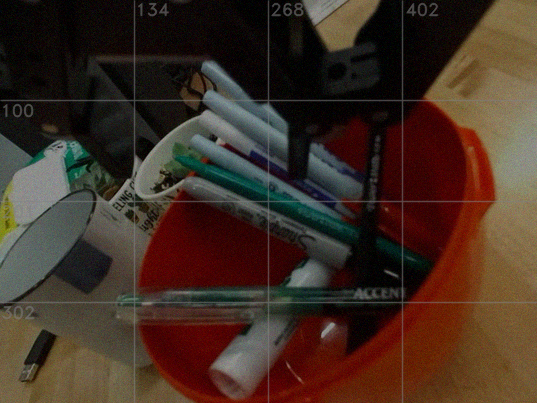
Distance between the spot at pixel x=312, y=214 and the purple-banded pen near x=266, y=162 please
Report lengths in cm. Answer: Approximately 3.0 cm
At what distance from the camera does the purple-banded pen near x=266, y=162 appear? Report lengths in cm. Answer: Approximately 17.0 cm
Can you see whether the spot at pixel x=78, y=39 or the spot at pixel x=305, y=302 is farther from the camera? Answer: The spot at pixel x=305, y=302
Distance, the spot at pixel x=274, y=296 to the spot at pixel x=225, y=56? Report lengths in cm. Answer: Approximately 8.9 cm
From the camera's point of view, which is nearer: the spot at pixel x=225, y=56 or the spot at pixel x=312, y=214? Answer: The spot at pixel x=225, y=56
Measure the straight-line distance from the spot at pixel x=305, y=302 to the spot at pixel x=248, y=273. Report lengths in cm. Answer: Approximately 7.0 cm
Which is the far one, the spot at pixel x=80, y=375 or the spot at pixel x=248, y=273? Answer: The spot at pixel x=80, y=375
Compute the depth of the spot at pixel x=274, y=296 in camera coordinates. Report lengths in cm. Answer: Approximately 14.6 cm
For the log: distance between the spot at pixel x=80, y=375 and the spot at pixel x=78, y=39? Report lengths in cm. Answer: Approximately 27.0 cm
